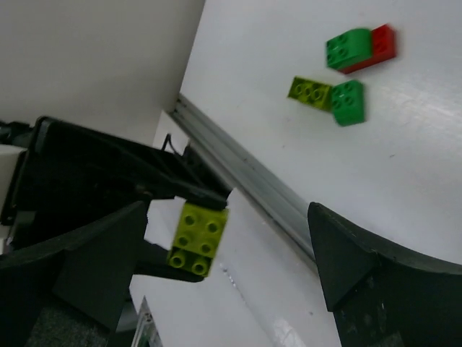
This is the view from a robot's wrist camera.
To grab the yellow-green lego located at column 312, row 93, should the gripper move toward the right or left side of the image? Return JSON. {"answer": "right"}
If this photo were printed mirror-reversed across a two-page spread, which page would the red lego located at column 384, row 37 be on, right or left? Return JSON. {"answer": "left"}
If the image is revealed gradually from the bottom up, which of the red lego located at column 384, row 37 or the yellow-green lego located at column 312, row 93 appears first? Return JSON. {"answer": "the yellow-green lego"}
